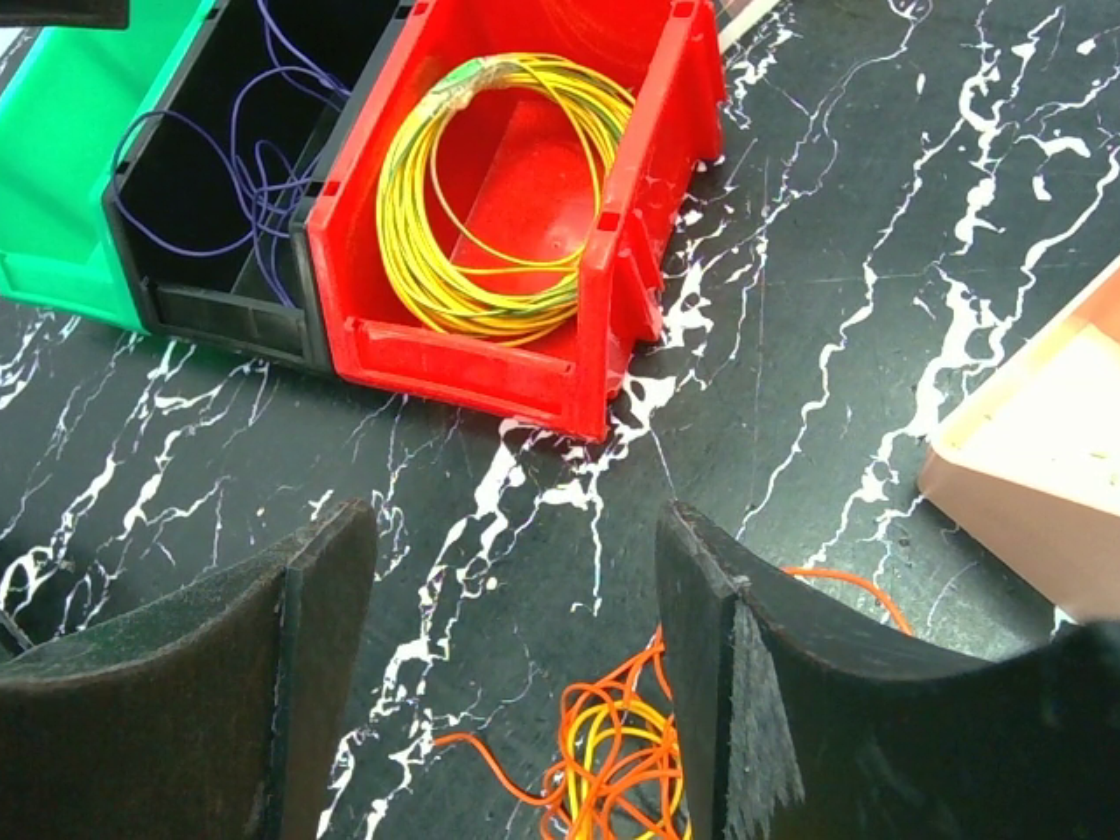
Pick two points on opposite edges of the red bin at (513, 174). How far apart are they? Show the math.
Actual size ≈ 13.0 cm
Opposite edges: (343, 145), (673, 226)
Apparent size = sqrt((673 - 343)^2 + (226 - 145)^2) = 340 px
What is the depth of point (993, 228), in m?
0.280
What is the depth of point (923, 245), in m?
0.286
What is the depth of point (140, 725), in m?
0.063
